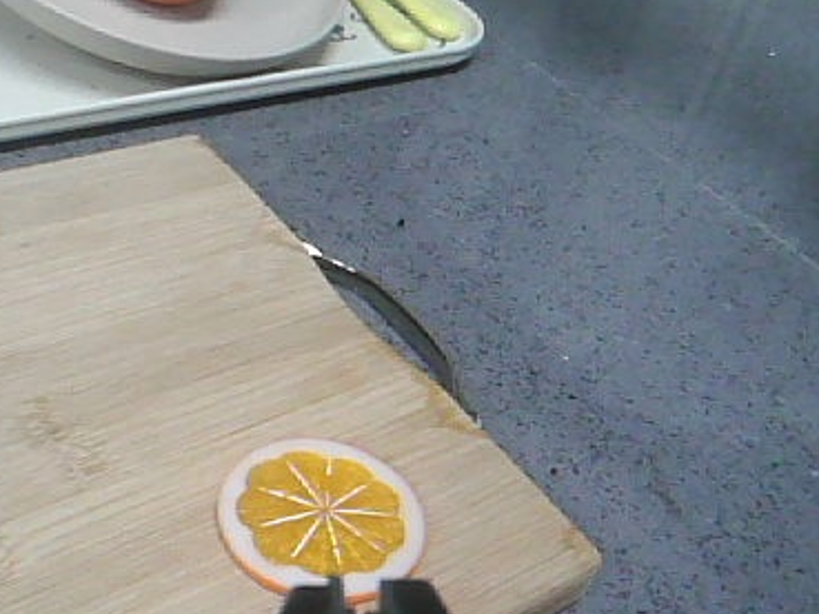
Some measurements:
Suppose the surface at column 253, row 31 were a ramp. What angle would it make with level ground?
Approximately 4 degrees
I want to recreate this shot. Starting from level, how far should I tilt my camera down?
Approximately 38 degrees
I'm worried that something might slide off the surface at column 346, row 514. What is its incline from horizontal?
Approximately 3 degrees
